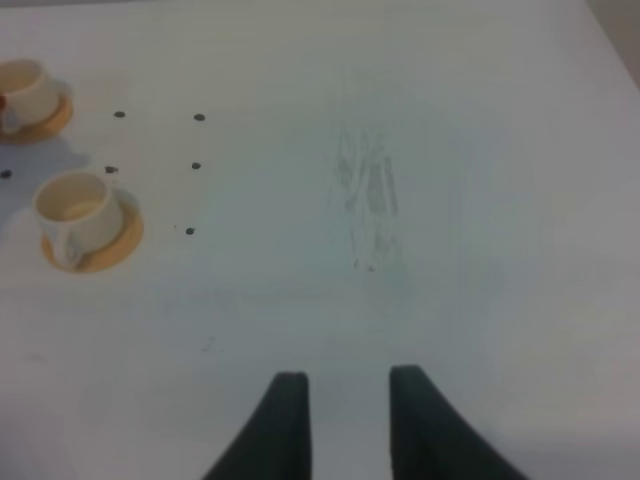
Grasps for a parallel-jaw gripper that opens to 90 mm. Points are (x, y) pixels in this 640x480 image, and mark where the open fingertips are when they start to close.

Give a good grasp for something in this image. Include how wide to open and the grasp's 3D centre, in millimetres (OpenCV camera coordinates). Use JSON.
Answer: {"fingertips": [[34, 248], [136, 205]], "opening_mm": 77, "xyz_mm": [-171, -13, 449]}

